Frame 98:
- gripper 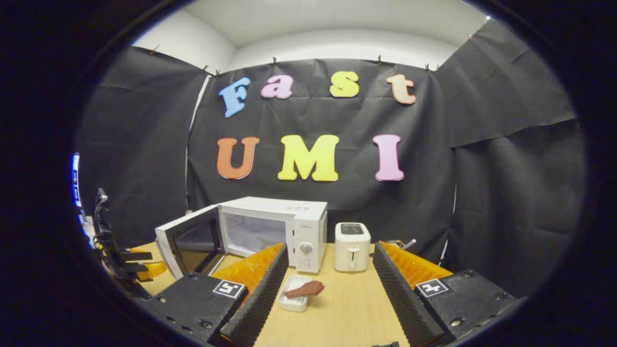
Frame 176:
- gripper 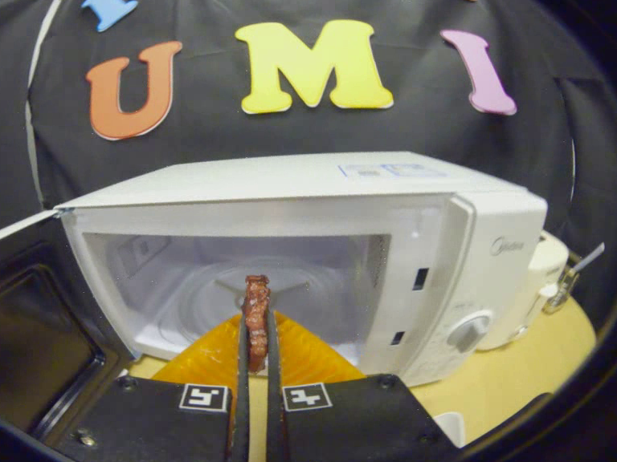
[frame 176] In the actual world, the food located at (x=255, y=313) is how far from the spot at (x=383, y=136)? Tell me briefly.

0.549 m or so.

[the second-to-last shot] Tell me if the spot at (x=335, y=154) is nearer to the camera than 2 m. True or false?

true

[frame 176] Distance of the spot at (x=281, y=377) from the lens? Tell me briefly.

The camera is 0.083 m from the spot at (x=281, y=377).

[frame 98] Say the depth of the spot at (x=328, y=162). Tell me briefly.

The camera is 1.001 m from the spot at (x=328, y=162).

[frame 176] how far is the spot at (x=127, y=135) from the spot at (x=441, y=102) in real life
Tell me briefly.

Roughly 0.813 m in a straight line.

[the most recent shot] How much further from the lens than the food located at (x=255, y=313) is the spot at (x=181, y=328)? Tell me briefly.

0.156 m.

